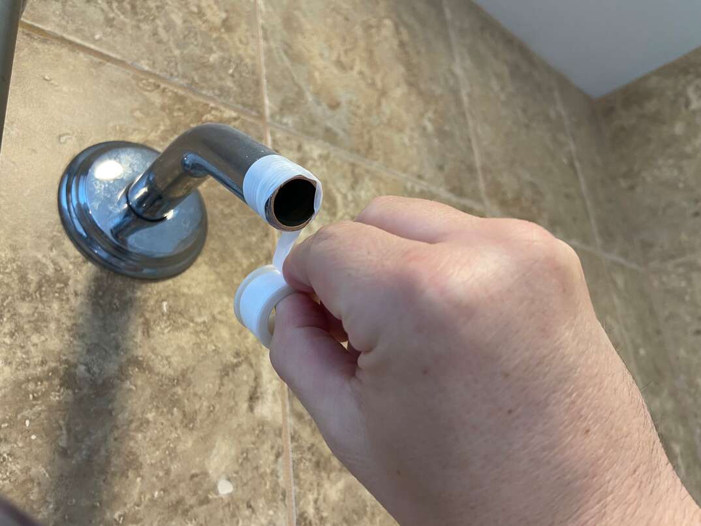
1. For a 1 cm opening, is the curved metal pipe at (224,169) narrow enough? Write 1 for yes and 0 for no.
0
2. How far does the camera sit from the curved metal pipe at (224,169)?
Roughly 32.8 cm
